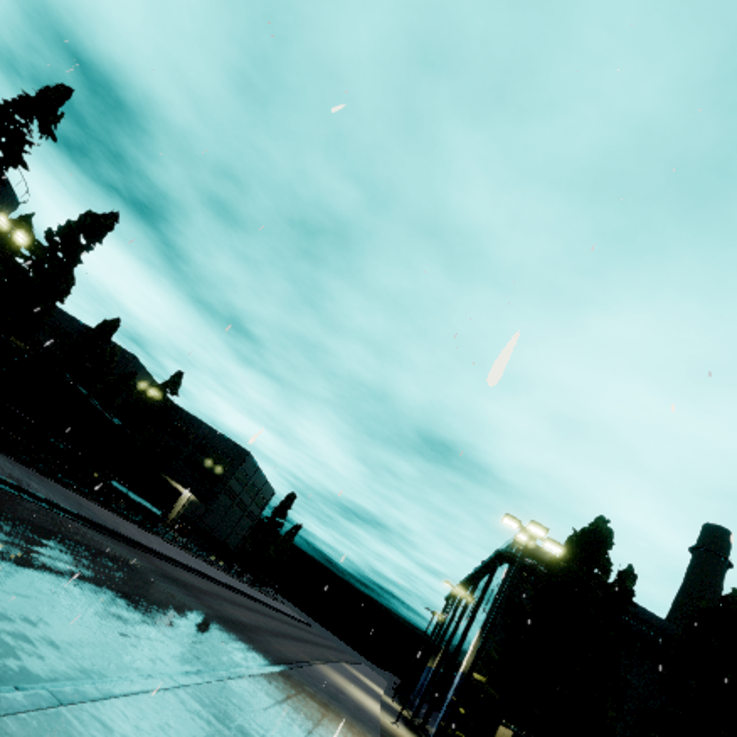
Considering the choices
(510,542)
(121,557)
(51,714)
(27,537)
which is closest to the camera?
(51,714)

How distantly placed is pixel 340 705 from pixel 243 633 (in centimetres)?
620

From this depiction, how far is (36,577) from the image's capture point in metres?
12.6

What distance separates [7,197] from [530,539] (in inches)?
1622

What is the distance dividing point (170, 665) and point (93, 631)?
2744mm

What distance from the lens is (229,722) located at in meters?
11.8

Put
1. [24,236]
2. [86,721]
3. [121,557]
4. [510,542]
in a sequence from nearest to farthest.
[86,721], [121,557], [24,236], [510,542]

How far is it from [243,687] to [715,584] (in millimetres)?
48089

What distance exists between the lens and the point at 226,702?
13106mm

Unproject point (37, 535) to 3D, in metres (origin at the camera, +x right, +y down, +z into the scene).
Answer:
(-10.47, 5.21, 16.79)

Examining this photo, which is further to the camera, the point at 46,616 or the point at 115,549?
the point at 115,549

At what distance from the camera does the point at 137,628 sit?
14.9 m

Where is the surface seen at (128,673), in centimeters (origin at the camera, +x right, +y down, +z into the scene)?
(-490, 613, 1114)

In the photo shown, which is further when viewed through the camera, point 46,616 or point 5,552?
point 5,552

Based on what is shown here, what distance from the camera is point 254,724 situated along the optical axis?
516 inches

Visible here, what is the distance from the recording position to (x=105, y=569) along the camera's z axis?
1936 cm

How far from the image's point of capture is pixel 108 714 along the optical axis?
798 centimetres

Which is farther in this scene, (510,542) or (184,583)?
(510,542)

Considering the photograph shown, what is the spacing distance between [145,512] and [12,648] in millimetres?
40556

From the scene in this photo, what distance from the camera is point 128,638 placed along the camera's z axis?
1346 centimetres

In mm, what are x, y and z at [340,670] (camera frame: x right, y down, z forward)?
(-2670, 26142, 49238)

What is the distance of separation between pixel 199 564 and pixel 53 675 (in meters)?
45.7

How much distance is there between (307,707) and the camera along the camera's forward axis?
66.1ft
